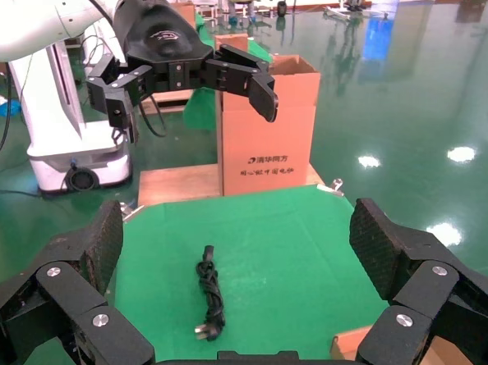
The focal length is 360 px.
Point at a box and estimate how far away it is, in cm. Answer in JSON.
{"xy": [263, 147], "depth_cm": 152.6}
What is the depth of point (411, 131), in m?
2.435
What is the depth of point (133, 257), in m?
0.792
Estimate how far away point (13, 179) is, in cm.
237.2
